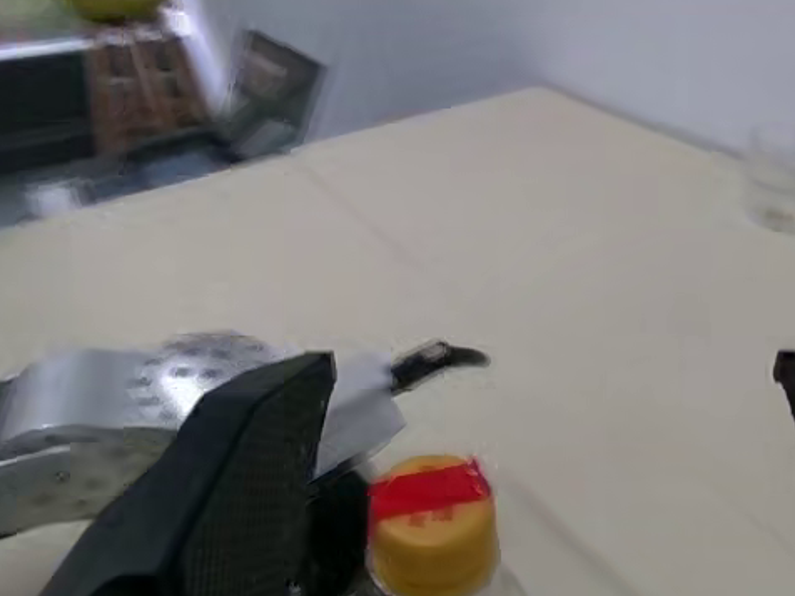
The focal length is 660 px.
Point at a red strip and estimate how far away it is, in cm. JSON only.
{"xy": [428, 491], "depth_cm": 16.3}
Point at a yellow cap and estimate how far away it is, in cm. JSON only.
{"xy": [433, 558], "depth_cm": 15.2}
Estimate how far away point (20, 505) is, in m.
0.22
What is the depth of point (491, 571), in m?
0.17
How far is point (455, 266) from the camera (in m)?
0.54
